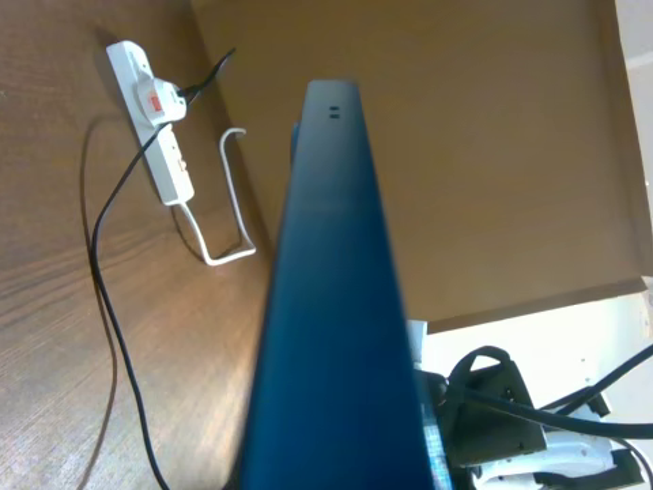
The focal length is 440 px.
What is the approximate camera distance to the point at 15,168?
1.164ft

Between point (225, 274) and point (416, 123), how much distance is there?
51.2cm

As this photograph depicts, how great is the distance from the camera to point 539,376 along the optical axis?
296.7cm

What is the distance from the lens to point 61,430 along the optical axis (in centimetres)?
33.0

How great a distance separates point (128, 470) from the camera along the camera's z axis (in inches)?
15.20

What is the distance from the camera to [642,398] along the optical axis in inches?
112.44

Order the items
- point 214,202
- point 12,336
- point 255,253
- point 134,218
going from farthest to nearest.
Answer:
point 255,253
point 214,202
point 134,218
point 12,336

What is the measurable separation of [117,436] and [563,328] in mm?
3061

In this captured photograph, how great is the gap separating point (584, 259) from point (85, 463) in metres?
0.977

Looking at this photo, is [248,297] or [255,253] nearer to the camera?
[248,297]

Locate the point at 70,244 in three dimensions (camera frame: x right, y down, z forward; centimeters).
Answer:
(-22.7, -0.1, 39.3)

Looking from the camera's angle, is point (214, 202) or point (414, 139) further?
point (414, 139)

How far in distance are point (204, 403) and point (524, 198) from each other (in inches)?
29.72

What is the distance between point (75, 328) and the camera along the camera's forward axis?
14.62 inches

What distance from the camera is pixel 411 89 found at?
2.992ft

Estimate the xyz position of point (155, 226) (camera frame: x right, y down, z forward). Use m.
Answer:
(-0.209, -0.023, 0.544)

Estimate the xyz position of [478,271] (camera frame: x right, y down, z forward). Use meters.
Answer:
(0.341, 0.059, 0.983)

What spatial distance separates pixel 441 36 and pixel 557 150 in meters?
0.335

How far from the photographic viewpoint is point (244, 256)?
32.41 inches

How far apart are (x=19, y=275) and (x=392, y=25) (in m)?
0.815

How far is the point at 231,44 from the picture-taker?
945mm

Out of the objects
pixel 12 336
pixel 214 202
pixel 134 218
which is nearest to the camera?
pixel 12 336

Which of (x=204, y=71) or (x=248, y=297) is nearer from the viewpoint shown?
(x=248, y=297)
